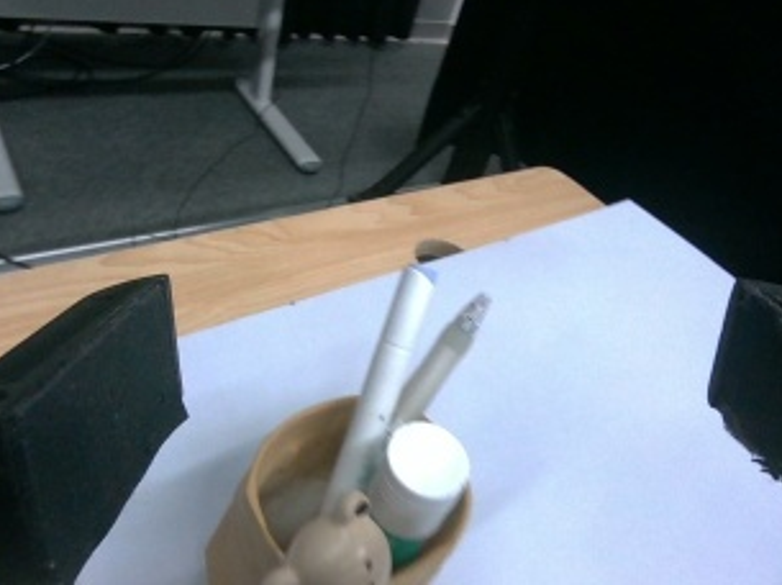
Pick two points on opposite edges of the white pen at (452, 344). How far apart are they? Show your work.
Real size: about 5.6 cm
Edges: (397, 424), (487, 296)
Size in the image = sqrt((487 - 397)^2 + (424 - 296)^2) = 156 px
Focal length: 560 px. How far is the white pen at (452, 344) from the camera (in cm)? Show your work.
Depth = focal length * real size / size in the image = 560 * 5.6 / 156 = 20.1 cm
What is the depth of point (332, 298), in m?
0.35
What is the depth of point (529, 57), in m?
1.42
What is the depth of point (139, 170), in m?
1.38
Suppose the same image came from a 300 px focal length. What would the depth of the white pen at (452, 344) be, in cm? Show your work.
Depth = focal length * real size / size in the image = 300 * 5.6 / 156 = 10.8 cm
